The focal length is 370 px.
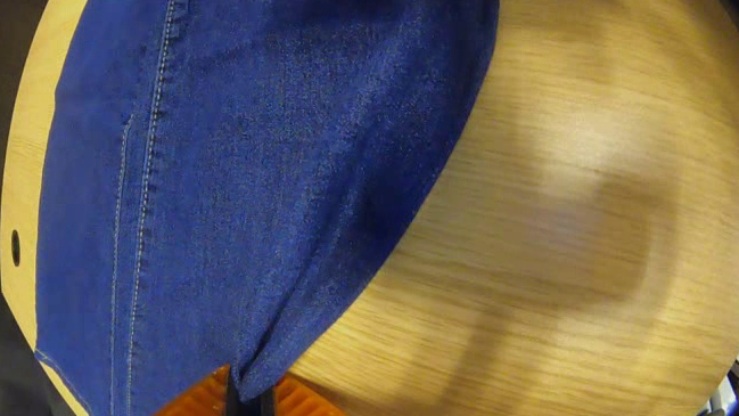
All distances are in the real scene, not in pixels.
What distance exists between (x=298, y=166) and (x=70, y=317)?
29.7cm

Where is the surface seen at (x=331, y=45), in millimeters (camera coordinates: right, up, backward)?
(-11, 81, -146)

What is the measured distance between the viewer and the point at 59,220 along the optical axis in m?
0.25

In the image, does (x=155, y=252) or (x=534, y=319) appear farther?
(x=155, y=252)

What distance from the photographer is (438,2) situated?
122 millimetres

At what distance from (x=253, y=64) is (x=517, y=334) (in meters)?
0.17

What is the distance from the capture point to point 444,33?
0.404 ft

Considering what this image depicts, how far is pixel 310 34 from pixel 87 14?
1.001 ft

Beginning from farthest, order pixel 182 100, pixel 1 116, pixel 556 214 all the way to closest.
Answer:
1. pixel 1 116
2. pixel 182 100
3. pixel 556 214

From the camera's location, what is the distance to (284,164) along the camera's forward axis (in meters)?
0.15

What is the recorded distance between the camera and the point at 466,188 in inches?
4.99

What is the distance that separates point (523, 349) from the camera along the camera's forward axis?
115 mm

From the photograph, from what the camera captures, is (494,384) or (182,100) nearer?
(494,384)

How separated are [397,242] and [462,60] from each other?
8.1 centimetres

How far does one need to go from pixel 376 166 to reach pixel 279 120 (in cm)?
5.4

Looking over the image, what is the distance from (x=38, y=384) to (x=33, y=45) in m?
0.84

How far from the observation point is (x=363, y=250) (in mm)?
141

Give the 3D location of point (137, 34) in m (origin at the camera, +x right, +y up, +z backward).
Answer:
(-0.157, 0.151, -0.200)

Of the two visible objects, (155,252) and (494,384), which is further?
(155,252)

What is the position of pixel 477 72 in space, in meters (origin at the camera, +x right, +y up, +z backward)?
(0.045, 0.056, -0.126)

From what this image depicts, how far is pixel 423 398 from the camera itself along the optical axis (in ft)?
0.42

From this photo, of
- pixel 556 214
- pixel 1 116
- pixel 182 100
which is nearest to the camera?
pixel 556 214

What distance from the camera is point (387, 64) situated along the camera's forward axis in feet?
0.43
